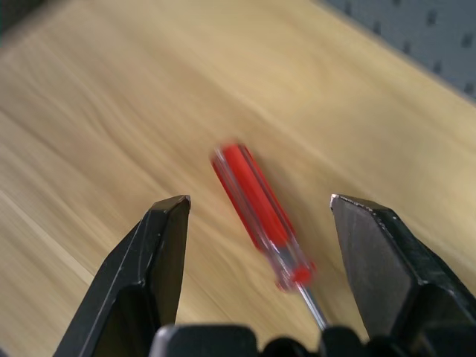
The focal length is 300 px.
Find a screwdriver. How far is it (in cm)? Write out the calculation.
Location: (268, 226)
Edge pixels: (255, 246), (292, 227)
Apparent span = sqrt((292 - 255)**2 + (246 - 227)**2) = 42 px
Real span ~ 2.2 cm
Depth = focal length * real span / apparent span = 300 * 2.2 / 42 = 15.7 cm
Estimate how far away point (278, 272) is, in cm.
14.6
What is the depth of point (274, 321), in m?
0.15
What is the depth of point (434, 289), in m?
0.06
